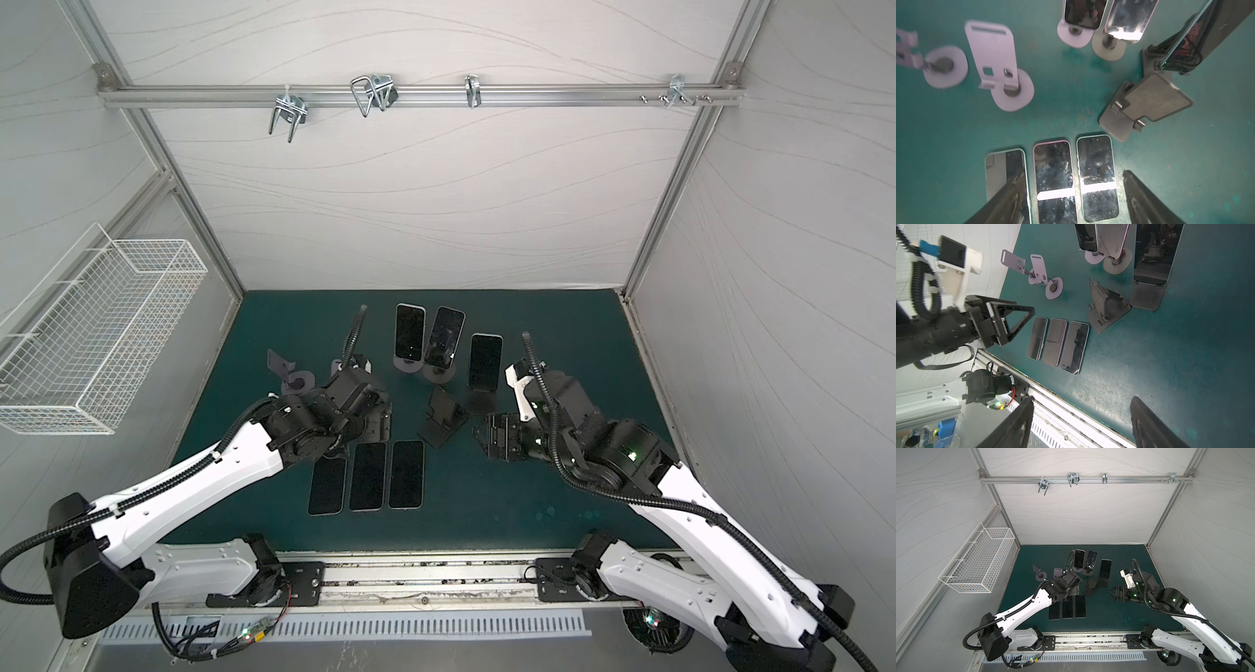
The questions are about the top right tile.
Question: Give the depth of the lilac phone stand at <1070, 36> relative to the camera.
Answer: 29.7 cm

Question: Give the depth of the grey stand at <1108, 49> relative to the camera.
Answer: 30.1 cm

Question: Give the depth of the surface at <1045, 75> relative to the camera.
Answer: 27.8 cm

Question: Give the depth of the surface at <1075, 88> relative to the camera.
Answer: 27.9 cm

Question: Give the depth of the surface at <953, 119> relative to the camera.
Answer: 24.5 cm

